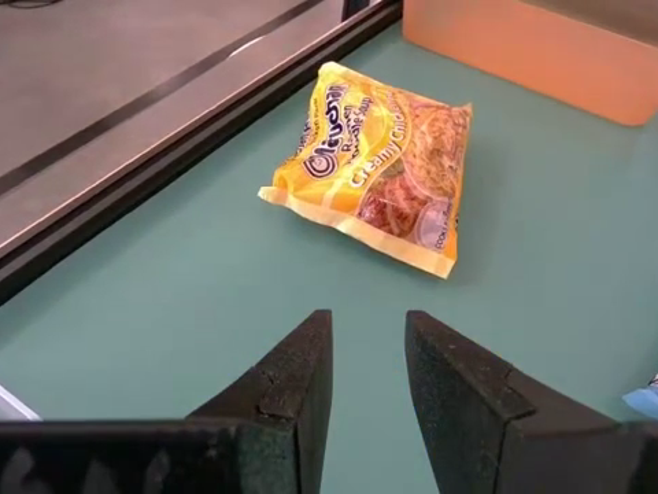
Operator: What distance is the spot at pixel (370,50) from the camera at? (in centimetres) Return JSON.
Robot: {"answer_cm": 41.6}
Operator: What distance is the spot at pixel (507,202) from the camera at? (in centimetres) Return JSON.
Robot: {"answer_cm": 31.0}
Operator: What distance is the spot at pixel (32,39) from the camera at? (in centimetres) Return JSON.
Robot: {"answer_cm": 192.1}
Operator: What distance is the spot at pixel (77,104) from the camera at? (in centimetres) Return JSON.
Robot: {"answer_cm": 167.7}
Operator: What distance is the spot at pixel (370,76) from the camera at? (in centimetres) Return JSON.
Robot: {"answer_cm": 39.0}
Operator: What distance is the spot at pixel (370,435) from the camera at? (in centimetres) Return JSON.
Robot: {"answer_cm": 20.8}
